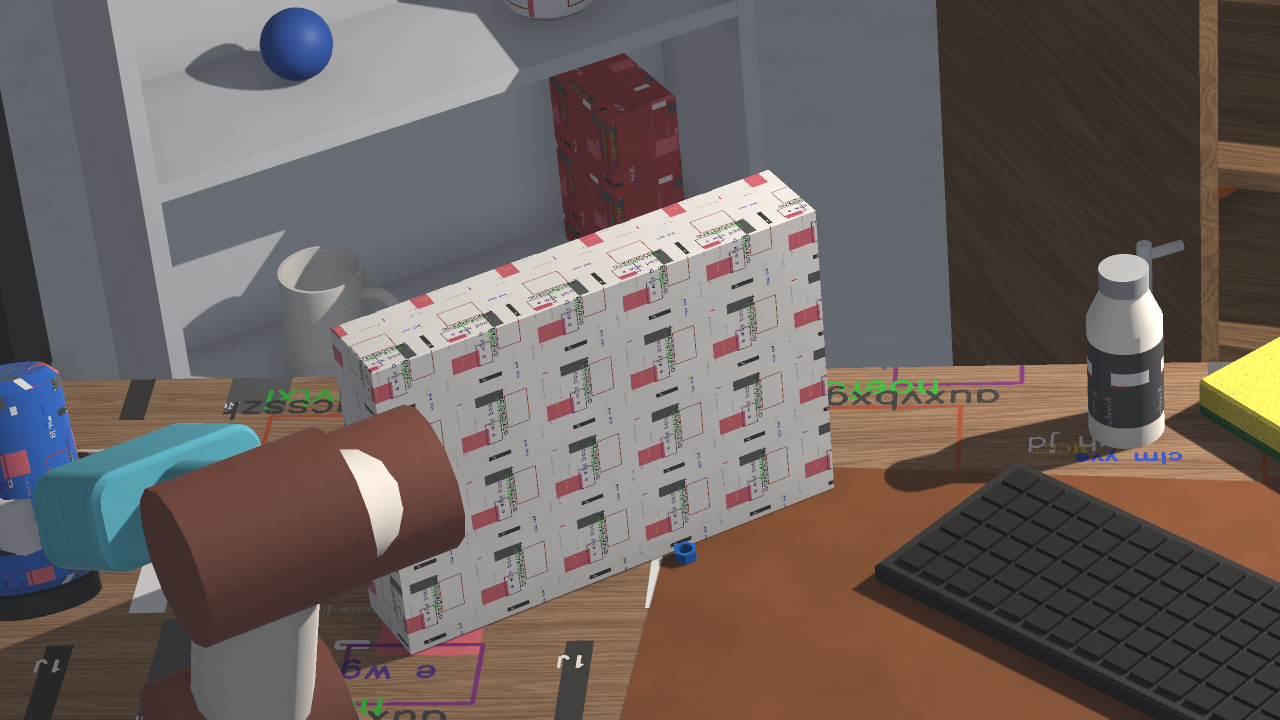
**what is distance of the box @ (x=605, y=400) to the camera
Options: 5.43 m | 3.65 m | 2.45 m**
2.45 m

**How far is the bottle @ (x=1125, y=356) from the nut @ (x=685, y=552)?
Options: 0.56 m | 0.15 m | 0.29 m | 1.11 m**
0.29 m

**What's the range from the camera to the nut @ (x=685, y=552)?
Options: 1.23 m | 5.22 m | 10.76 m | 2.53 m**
2.53 m

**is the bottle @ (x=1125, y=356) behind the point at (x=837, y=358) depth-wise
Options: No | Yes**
No

